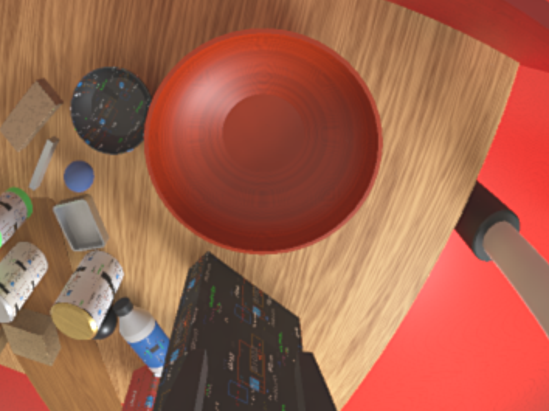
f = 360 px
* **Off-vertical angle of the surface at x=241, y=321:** 0°
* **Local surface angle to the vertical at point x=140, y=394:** 0°
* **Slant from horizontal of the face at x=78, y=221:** 1°
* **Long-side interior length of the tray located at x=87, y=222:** 7cm
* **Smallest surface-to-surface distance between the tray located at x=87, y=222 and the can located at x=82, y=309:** 1cm
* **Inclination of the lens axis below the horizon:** 63°
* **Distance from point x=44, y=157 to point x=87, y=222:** 11cm
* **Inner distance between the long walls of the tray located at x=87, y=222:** 5cm
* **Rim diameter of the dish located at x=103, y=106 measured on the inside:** 10cm
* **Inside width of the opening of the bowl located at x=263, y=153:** 23cm
